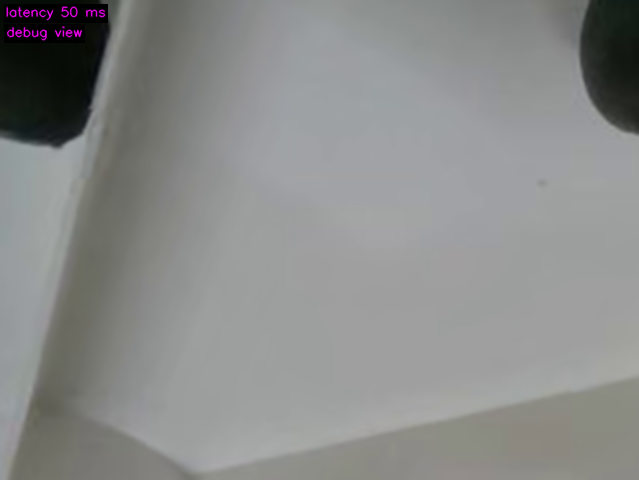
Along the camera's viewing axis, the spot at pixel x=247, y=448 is 17.0 cm out.
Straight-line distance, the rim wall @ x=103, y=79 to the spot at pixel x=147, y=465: 8.7 cm.
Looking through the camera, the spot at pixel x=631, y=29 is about 8.3 cm away.
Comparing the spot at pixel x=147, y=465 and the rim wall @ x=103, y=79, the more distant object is the spot at pixel x=147, y=465.
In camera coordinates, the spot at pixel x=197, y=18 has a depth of 11.1 cm.
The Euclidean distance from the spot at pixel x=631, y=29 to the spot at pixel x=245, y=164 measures 6.3 cm.
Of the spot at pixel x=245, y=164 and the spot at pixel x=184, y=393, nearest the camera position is the spot at pixel x=245, y=164.
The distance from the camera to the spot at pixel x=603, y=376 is 17.6 cm.
